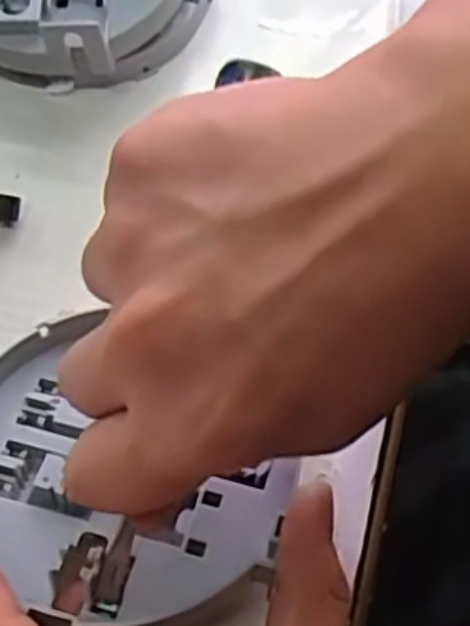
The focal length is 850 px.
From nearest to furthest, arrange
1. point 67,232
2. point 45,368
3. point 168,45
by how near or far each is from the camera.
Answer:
1. point 45,368
2. point 67,232
3. point 168,45

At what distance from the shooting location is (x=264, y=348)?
180mm

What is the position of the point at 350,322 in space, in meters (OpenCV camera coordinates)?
(0.025, 0.002, 0.182)

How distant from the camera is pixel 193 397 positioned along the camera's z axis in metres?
0.181

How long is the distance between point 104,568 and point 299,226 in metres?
0.115

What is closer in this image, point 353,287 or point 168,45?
point 353,287

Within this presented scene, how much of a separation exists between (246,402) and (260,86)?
0.253 feet

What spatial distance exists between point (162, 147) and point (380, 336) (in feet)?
0.211

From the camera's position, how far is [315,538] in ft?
0.765

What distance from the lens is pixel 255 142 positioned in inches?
7.41

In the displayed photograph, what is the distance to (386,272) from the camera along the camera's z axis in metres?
0.182

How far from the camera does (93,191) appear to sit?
0.332 meters

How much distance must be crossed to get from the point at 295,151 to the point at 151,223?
0.035 m

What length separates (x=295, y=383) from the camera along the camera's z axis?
182 millimetres

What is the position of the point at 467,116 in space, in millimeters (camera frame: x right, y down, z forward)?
(49, -41, 178)

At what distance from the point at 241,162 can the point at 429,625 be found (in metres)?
0.291

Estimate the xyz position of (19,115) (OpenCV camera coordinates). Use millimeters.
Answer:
(-88, -81, 347)

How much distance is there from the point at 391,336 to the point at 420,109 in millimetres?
49

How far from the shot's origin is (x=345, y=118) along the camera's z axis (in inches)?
7.34

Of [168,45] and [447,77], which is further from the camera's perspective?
[168,45]

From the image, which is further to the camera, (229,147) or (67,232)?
(67,232)

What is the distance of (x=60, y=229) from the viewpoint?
0.322 meters

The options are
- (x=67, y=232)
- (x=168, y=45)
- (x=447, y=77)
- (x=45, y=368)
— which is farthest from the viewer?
(x=168, y=45)
